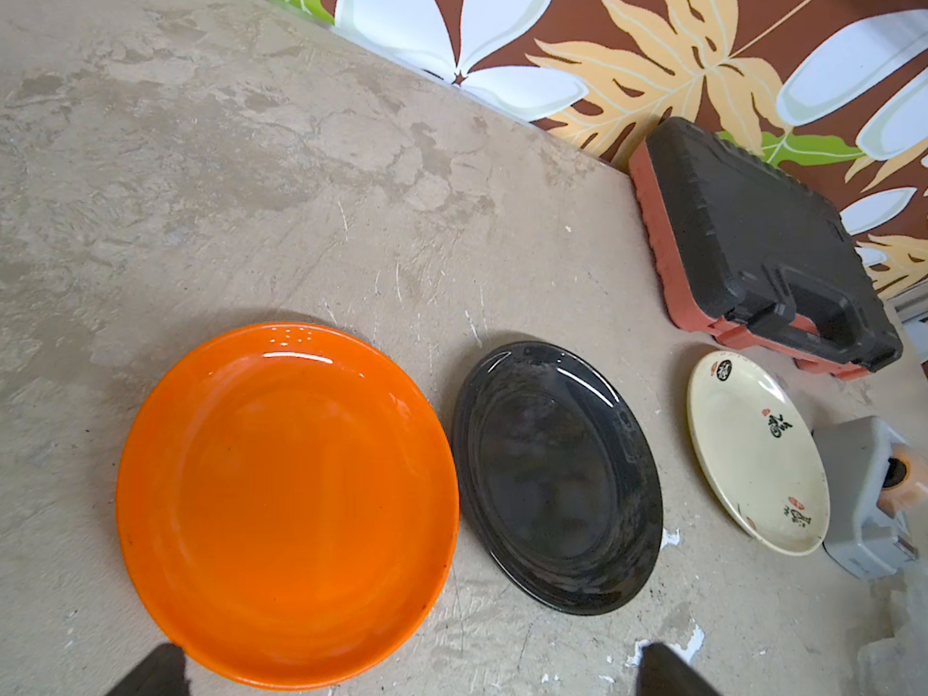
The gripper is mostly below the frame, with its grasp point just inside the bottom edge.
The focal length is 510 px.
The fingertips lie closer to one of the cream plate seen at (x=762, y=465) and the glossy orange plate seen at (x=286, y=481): the glossy orange plate.
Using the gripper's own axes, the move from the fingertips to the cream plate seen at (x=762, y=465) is 28.3 cm to the right, 15.3 cm down and 27.9 cm forward.
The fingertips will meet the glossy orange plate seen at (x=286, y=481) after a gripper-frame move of 5.8 cm to the left, 5.4 cm down and 12.8 cm forward.
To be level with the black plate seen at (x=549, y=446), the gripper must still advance 19.4 cm.
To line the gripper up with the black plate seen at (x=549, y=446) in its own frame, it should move 8.2 cm to the right and 8.0 cm down.
